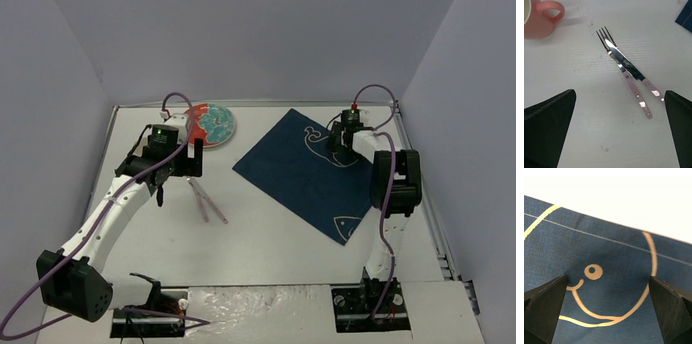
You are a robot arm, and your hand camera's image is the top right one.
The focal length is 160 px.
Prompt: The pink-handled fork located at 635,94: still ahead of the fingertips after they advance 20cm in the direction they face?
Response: no

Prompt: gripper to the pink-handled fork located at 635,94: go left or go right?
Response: Compared with the jaws, the pink-handled fork located at 635,94 is off to the right.

